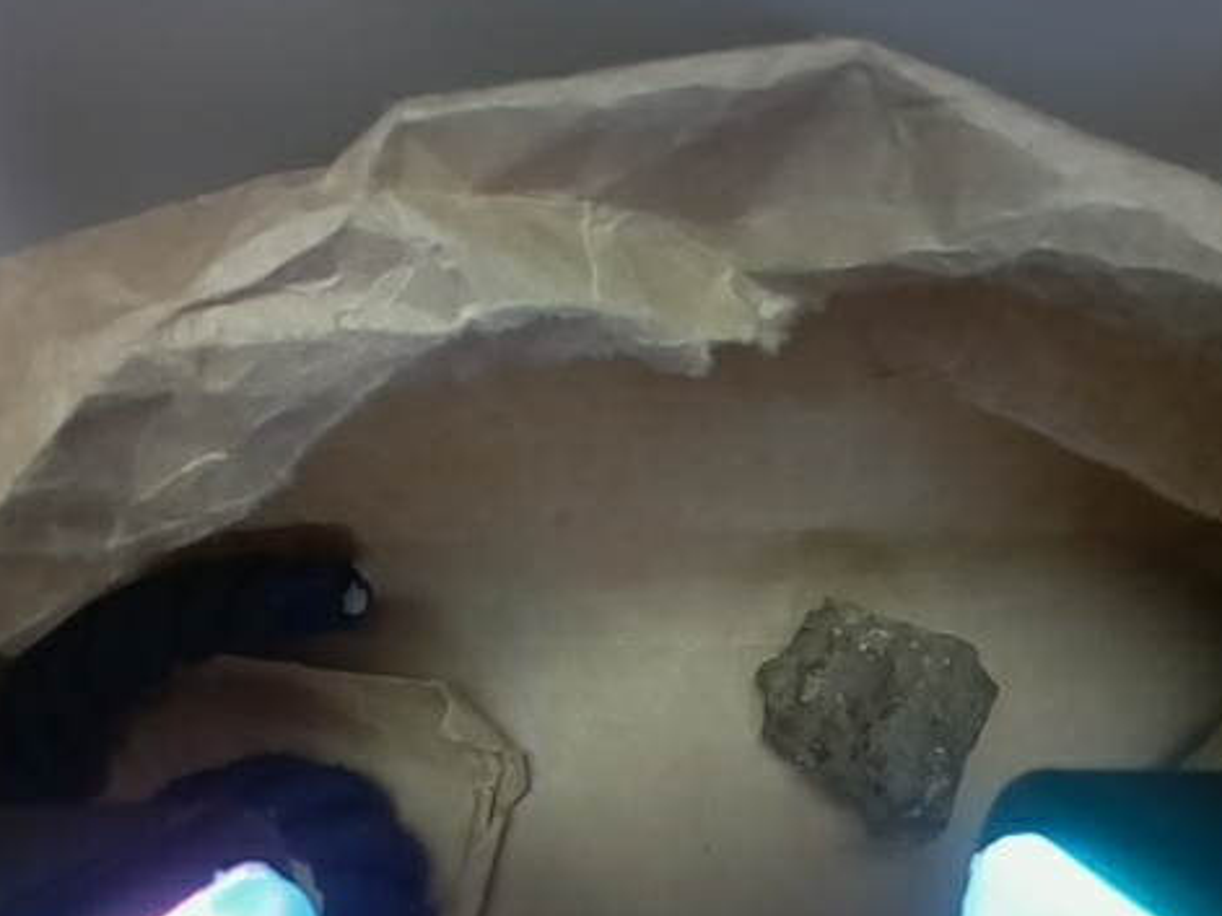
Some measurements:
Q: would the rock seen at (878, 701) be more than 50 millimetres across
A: No
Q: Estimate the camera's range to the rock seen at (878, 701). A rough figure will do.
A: 13 centimetres
